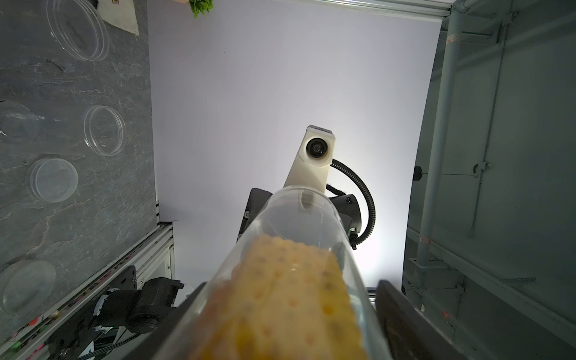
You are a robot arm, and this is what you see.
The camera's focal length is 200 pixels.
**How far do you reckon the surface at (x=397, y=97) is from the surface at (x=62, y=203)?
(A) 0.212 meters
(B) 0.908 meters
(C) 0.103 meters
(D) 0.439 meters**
(B) 0.908 meters

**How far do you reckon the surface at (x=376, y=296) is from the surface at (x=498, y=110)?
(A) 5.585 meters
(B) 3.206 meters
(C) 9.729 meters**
(B) 3.206 meters

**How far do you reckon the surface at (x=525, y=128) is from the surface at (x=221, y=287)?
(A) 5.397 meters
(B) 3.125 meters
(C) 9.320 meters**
(B) 3.125 meters

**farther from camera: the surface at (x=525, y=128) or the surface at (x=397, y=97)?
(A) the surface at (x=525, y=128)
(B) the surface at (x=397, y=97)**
(A) the surface at (x=525, y=128)

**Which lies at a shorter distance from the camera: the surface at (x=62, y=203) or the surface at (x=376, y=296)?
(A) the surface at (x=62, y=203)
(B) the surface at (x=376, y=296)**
(B) the surface at (x=376, y=296)

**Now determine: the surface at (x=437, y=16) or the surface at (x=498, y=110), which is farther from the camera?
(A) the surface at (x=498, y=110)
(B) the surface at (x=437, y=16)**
(A) the surface at (x=498, y=110)

